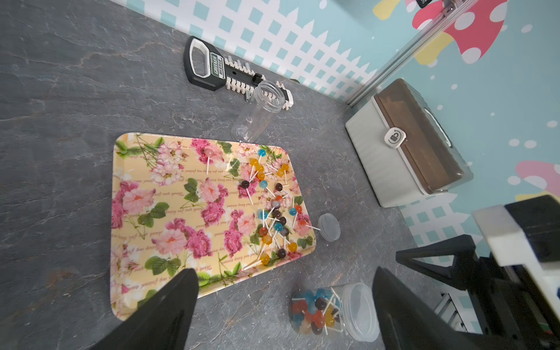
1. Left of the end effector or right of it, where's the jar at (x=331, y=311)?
Right.
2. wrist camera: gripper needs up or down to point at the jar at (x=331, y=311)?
Down.
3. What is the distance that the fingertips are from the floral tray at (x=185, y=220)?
21.9 cm.
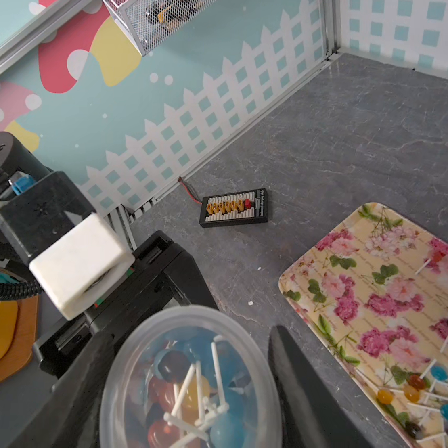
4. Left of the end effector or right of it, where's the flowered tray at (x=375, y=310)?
Right.
